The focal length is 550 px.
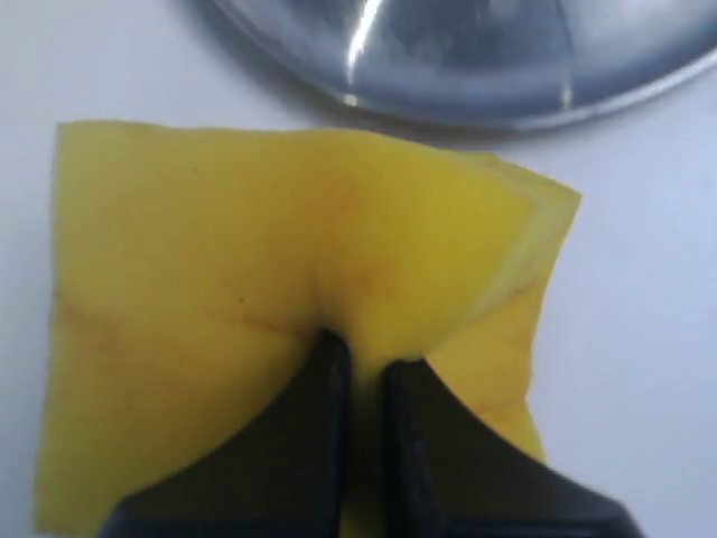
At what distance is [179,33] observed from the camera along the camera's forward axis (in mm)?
219

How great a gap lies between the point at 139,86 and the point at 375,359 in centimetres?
17.0

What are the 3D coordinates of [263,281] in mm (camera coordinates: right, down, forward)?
(-23, 9, 136)

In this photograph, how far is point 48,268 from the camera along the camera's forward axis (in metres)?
0.220

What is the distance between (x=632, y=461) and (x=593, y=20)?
151mm

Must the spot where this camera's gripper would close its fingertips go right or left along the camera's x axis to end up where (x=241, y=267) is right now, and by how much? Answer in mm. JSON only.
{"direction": "left", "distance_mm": 30}

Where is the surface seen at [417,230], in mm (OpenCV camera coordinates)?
(14, -4, 129)

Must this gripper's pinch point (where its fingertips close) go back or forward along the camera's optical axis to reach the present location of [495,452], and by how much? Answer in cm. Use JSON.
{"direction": "back", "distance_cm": 4.9}

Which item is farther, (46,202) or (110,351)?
(46,202)

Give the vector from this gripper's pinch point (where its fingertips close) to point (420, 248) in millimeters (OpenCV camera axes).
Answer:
(13, -33, 8)

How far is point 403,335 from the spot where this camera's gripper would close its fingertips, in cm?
1.7

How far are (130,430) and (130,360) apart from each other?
1.7 cm

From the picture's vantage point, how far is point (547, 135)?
0.654ft

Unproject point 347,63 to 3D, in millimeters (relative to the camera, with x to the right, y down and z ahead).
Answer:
(-3, -68, 204)

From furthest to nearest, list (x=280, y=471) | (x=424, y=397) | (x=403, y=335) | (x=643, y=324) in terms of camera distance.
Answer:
(x=643, y=324), (x=403, y=335), (x=424, y=397), (x=280, y=471)

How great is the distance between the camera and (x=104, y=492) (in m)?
0.136

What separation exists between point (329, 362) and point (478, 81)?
0.446 ft

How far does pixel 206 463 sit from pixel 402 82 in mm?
164

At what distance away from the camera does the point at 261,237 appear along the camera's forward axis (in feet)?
0.451

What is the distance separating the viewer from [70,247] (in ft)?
0.479

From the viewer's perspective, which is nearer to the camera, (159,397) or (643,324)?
(159,397)

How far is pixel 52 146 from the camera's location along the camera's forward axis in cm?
22.3

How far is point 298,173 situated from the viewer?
138mm

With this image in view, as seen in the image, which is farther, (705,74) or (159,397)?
(705,74)

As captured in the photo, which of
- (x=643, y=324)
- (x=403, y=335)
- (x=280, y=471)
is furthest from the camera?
(x=643, y=324)

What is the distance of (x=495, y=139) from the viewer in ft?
0.663

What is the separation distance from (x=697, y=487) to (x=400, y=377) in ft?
0.490
